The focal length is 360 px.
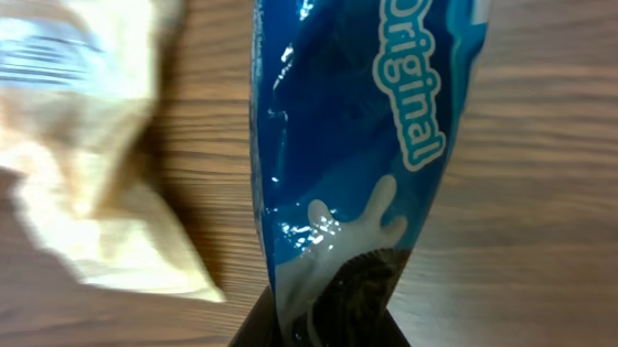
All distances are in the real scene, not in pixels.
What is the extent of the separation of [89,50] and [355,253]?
17.7 centimetres

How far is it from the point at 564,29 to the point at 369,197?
0.469 ft

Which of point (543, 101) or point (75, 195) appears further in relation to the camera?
point (75, 195)

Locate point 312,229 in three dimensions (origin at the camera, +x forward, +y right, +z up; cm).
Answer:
(7.0, 0.1, -1.1)

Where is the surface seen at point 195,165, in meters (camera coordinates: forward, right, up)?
(0.214, -0.067, 0.004)

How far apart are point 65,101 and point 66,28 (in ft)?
0.116

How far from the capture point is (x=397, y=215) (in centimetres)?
7.4

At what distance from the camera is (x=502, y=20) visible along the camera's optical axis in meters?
0.155

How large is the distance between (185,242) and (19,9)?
139 millimetres

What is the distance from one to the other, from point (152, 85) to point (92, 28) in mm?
39

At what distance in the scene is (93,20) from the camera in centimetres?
17.7

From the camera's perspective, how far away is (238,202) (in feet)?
0.696

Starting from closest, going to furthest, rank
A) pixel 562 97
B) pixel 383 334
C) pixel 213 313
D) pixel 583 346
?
pixel 383 334, pixel 562 97, pixel 583 346, pixel 213 313

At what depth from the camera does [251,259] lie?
0.220 meters

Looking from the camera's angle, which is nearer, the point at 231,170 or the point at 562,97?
the point at 562,97

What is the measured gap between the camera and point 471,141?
171mm

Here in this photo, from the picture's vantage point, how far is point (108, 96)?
183 mm

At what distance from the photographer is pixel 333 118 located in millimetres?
72

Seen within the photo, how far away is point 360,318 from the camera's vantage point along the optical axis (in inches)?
2.74

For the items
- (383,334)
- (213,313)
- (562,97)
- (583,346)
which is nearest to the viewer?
(383,334)

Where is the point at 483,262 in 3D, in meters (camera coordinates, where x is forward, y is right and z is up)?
(0.183, 0.091, -0.047)

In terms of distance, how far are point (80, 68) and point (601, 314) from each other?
11.34 inches

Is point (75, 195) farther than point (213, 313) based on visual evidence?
No
